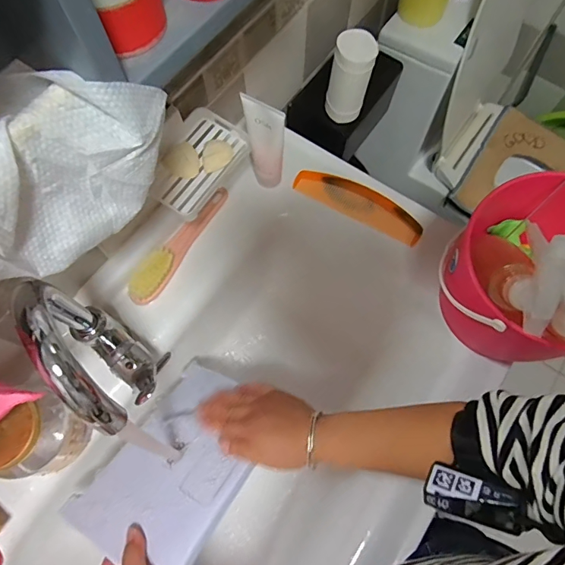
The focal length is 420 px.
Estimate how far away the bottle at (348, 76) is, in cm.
66.9
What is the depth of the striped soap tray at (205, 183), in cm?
50.2
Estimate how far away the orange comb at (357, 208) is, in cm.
61.6
